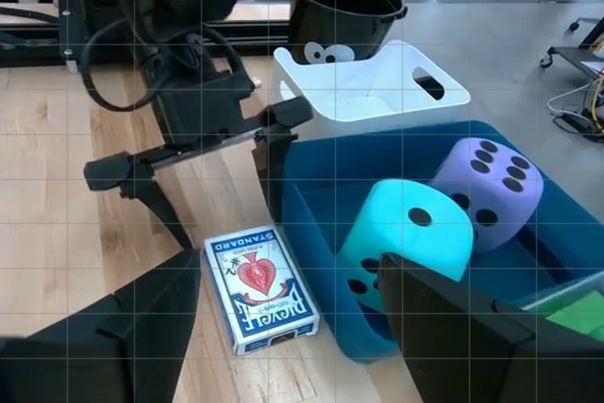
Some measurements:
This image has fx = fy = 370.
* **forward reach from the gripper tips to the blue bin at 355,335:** 10cm
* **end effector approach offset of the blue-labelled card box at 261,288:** 15cm
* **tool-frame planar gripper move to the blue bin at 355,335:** 6cm to the right, then 11cm down
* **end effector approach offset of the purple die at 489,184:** 19cm
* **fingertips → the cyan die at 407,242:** 17cm
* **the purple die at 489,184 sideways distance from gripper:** 18cm to the right
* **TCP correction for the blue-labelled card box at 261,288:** 1cm to the left, then 11cm down
